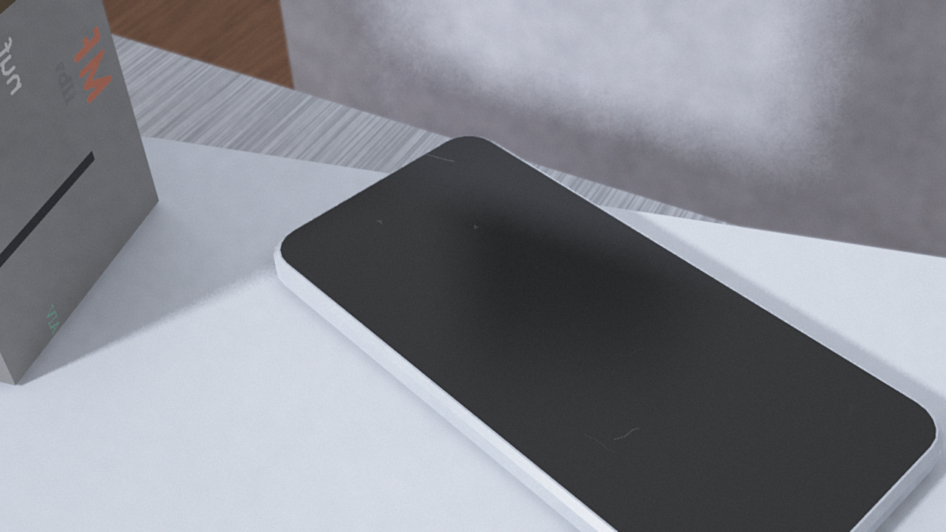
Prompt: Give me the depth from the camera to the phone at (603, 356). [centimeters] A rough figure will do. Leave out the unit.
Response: 26

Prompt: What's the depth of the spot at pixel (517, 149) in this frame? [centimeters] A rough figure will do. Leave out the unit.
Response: 78

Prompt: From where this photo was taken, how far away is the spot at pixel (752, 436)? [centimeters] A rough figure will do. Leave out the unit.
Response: 25

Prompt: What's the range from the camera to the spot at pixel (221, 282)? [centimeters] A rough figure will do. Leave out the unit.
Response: 30

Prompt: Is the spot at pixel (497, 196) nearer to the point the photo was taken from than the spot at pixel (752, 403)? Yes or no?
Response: no

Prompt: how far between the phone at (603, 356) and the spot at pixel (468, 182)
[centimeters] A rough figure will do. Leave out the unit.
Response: 7

